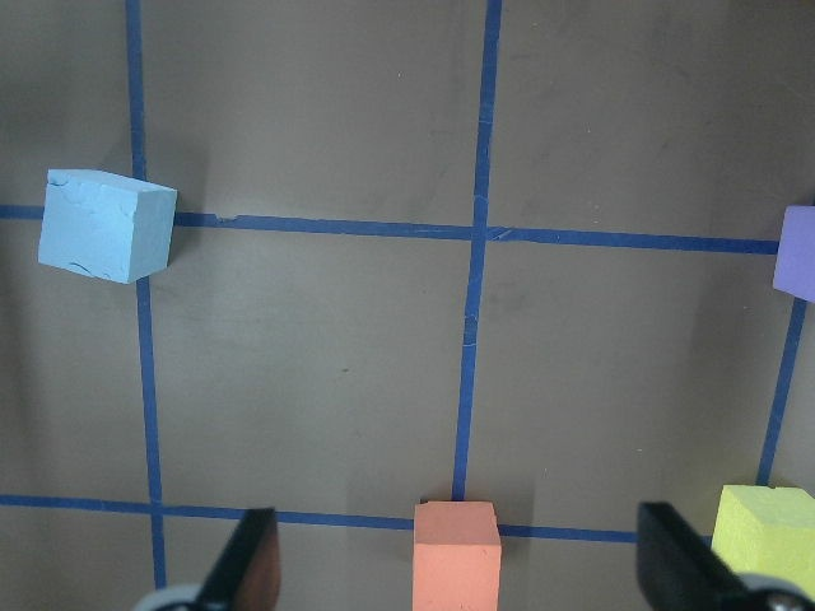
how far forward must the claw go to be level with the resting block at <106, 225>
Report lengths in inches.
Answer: About 8.7 inches, forward only.
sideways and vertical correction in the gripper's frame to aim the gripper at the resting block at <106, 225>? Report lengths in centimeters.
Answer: It's 20.6 centimeters left and 8.7 centimeters up in the gripper's frame.
